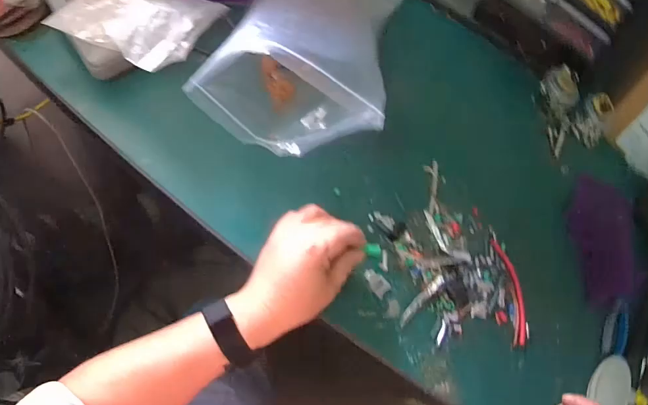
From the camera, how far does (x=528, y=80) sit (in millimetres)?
631

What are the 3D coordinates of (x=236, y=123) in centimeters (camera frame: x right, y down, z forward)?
(-9.1, -8.3, 40.9)

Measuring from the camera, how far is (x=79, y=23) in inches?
15.35

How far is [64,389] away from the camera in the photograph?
0.265 metres

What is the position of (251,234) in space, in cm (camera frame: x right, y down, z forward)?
(-7.5, 3.4, 41.9)

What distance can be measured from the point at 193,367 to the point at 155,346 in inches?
1.43

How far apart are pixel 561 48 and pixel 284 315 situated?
632 mm

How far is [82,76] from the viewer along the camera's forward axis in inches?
16.63

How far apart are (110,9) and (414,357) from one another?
51.9cm

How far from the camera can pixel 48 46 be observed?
0.432m

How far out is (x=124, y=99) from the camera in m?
0.425

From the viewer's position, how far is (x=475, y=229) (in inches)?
18.48

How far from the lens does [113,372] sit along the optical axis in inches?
11.15

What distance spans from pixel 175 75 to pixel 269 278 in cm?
26.6

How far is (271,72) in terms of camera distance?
0.478 meters

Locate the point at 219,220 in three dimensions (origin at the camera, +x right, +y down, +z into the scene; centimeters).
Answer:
(-11.0, 1.9, 42.0)
